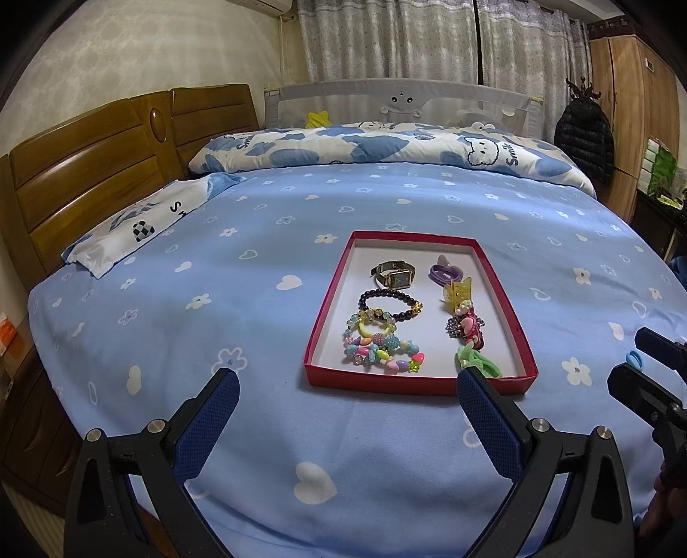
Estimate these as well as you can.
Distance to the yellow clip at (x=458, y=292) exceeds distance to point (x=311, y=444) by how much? ~12.9 centimeters
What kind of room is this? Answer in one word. Bedroom
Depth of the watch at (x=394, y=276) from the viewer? ~39.4 centimeters
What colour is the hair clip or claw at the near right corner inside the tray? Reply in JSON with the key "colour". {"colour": "green"}
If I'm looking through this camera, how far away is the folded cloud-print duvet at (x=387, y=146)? ~100.7 centimeters
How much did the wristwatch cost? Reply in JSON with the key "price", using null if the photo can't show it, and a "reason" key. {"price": null, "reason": "The photo doesn't show what the watch cost."}
